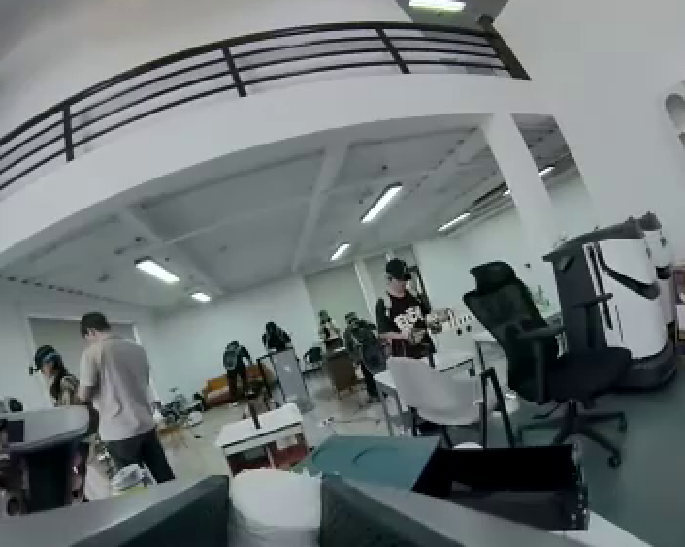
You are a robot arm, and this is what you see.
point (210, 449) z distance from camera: 3.2 metres.
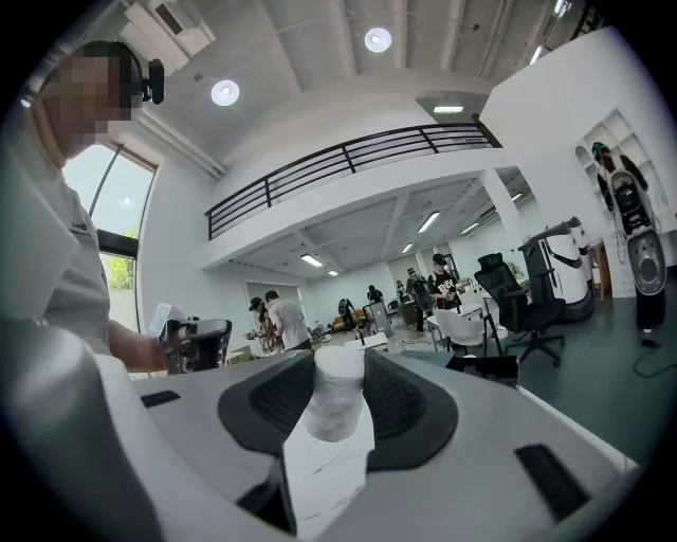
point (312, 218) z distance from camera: 2.3 metres.
